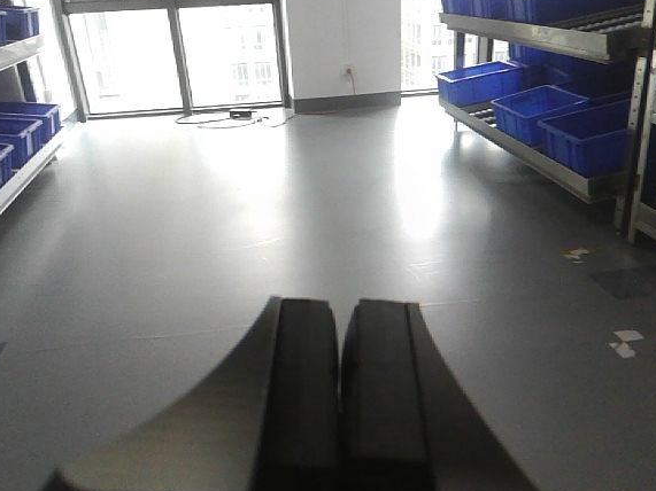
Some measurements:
How far away does pixel (84,422) sit from the point where this was shot? Give it in meters. No need to be exact. Number only. Answer: 1.4
Is it the case that pixel (303,273) lies farther from the camera than pixel (399,161)? Answer: nope
Compute the depth of pixel (354,303) in camera coordinates. Give it in meters. No need to be exact. Number only. Answer: 1.9
Give me the depth of pixel (523,228). Give it in meters. No need to be exact. Number only. Answer: 2.3
What's the depth to pixel (449,25)? Give it in meters. No need to be exact. Number only. Answer: 3.5
Range to pixel (533,124)? Give it in meters. No need to be exact. Number only. Answer: 2.6
